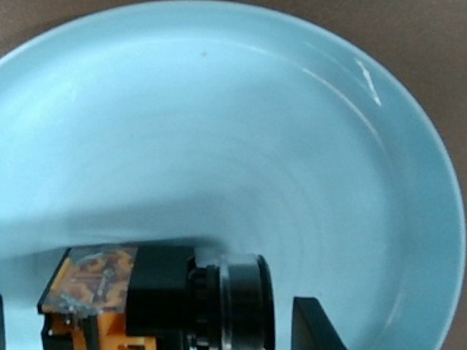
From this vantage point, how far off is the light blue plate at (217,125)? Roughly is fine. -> around 154 millimetres
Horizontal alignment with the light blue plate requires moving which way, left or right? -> right
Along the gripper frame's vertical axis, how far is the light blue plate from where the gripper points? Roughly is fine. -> up: 67 millimetres
